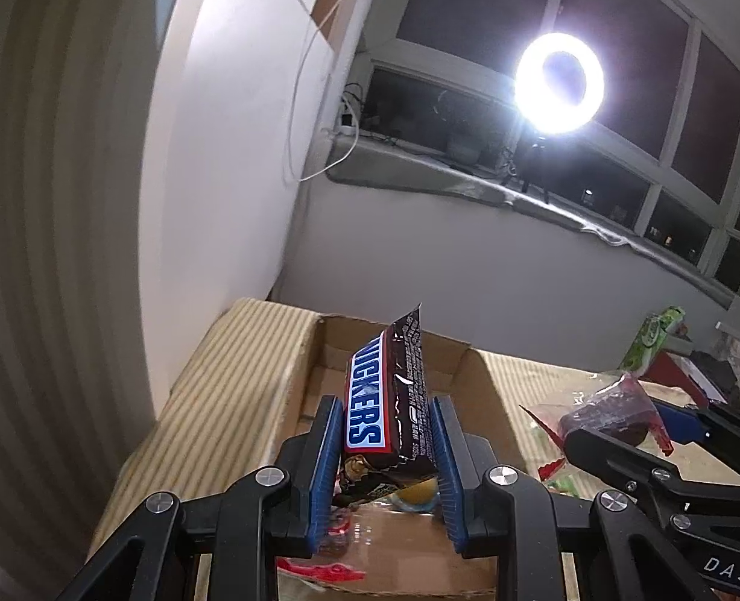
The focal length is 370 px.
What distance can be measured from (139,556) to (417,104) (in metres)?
1.63

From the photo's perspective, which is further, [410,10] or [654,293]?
[410,10]

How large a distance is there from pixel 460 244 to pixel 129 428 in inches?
30.81

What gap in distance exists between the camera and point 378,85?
4.502 ft

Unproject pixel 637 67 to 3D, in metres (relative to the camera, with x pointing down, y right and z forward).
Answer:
(-1.186, 1.308, 1.215)

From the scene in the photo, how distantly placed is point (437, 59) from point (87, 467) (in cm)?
164.5

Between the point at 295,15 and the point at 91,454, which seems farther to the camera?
the point at 295,15

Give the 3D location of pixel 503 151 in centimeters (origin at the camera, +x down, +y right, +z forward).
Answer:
(-66.2, 57.8, 146.9)

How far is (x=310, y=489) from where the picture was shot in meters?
0.08

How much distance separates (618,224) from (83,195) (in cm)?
207.2

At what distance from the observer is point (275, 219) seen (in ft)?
2.11

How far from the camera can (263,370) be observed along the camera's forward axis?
0.36 metres

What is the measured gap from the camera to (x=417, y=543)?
0.22m

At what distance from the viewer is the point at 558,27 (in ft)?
3.88

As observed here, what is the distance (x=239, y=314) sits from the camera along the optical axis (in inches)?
17.08

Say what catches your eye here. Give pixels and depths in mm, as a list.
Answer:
- open brown corrugated cardboard box (478, 385): 337 mm
- crinkled foil wrapper (391, 397): 112 mm

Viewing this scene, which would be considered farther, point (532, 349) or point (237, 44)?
point (532, 349)

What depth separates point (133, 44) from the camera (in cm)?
13.3
